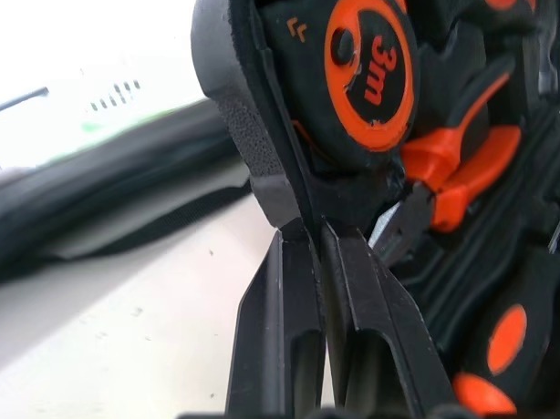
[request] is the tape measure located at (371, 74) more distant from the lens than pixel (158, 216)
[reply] no
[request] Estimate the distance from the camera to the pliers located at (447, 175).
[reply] ~13.9 cm
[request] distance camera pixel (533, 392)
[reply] ~11.4 cm
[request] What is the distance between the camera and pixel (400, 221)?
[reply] ~12.0 cm
